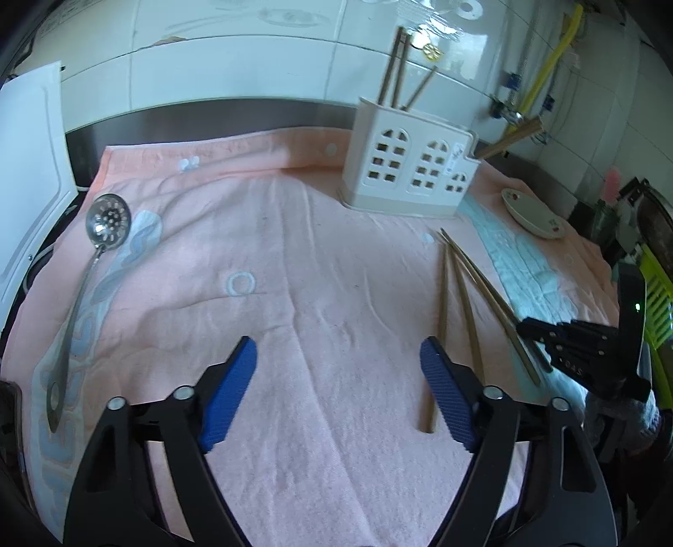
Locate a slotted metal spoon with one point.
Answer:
(107, 221)

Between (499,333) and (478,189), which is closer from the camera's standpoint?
(499,333)

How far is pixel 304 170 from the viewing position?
1.274 ft

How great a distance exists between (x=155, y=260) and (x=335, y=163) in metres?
0.31

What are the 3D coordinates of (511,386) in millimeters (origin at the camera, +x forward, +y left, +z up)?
(187, -163, -108)

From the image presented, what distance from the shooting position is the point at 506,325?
23.9cm

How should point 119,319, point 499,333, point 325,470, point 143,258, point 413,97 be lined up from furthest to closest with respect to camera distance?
point 413,97
point 499,333
point 143,258
point 119,319
point 325,470

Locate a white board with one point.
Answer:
(29, 168)

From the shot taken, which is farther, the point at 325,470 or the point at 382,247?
the point at 382,247

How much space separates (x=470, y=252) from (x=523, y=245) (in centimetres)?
17.6

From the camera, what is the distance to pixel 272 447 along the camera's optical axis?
13.0cm

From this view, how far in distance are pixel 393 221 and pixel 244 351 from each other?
0.28 m

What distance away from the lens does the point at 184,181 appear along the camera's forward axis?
0.994 ft

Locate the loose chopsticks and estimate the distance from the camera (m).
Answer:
(463, 294), 0.259 m

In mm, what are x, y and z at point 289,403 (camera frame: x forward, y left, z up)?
(153, 33, -87)

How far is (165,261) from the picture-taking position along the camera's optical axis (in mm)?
208

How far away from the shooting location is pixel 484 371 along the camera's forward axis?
19.6cm

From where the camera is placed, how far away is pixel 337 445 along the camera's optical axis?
0.14 meters

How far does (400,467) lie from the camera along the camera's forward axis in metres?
0.13

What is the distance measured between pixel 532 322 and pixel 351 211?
0.26 meters
